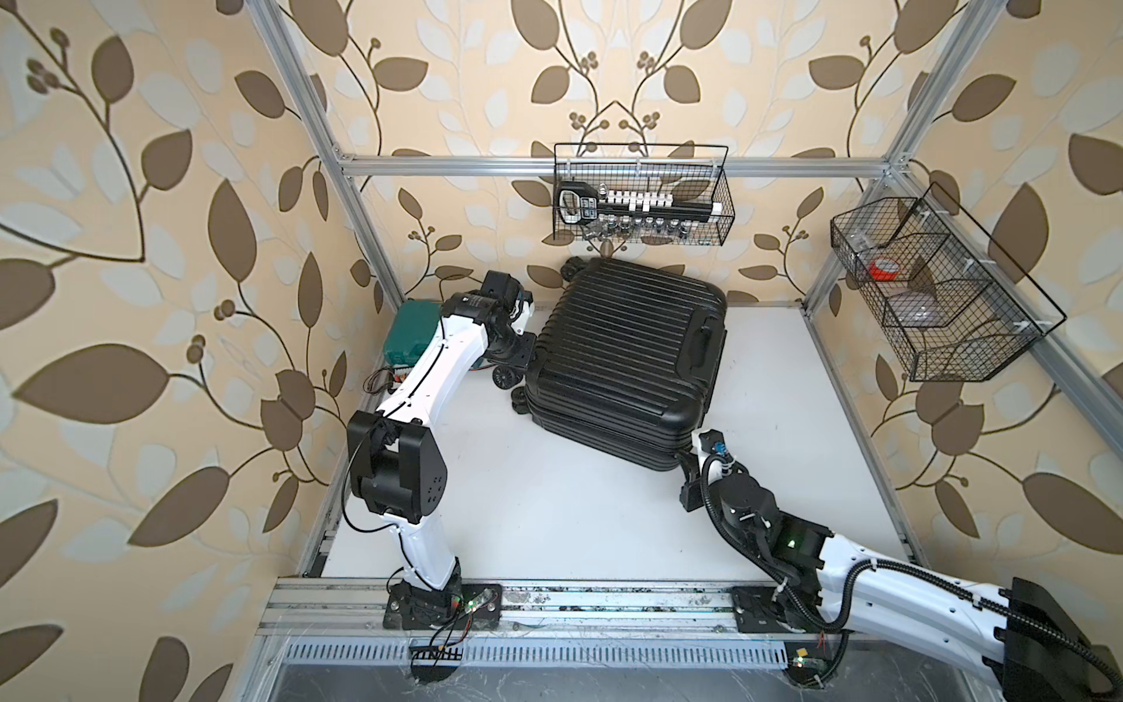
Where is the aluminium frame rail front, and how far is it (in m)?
(357, 606), 0.771 m
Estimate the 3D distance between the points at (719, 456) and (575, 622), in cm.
39.0
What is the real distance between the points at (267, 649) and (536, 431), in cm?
58.5
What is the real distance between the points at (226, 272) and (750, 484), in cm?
85.7
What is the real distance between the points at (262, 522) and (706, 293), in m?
0.96
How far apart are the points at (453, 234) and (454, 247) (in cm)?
3.9
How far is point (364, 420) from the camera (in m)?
0.48
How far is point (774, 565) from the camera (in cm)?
59.1
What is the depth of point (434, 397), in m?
0.51
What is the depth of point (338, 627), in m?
0.75
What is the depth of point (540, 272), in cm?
119.5
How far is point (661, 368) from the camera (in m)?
0.83
